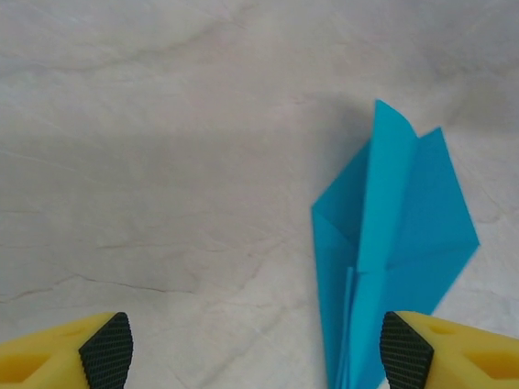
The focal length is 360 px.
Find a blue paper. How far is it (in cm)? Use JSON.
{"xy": [395, 234], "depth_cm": 22.9}
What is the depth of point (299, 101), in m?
0.247
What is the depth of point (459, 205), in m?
0.239
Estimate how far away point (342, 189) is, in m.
0.235
